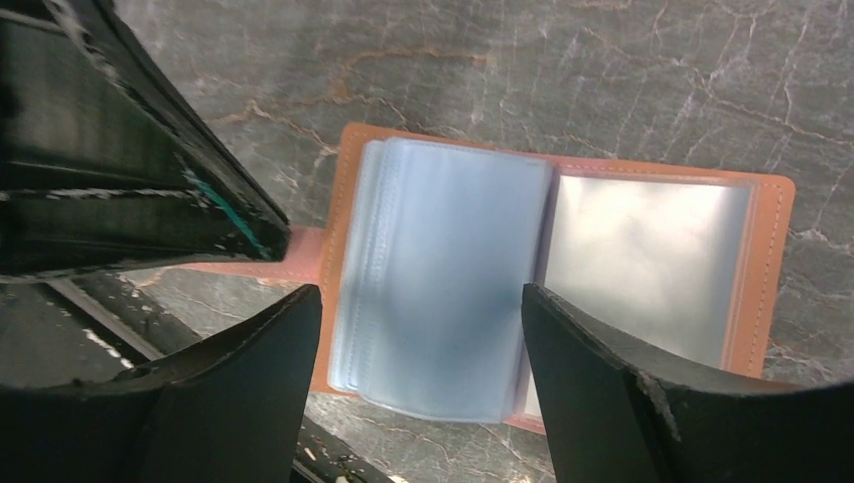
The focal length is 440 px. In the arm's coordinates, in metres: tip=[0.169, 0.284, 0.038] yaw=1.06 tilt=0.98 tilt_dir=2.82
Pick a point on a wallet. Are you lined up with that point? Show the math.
Wallet: at (466, 220)
Going straight down, the gripper lands at: (421, 292)
Error right in the picture ≈ 0.016 m
Error up in the picture ≈ 0.024 m
Picture right, in the arm's axes = (cos(yaw), sin(yaw)) = (cos(1.06), sin(1.06)) = (0.489, 0.872)
Picture up, in the arm's axes = (-sin(yaw), cos(yaw)) = (-0.872, 0.489)
Move = error right · picture right + error up · picture up = 0.016 · (0.489, 0.872) + 0.024 · (-0.872, 0.489) = (-0.013, 0.026) m
New position = tip + move = (0.169, 0.284) + (-0.013, 0.026) = (0.156, 0.310) m
Length of the move = √((-0.013)² + 0.026²) = 0.029 m
Lined up (within 0.02 m)? 0.029 ≥ 0.02, so no
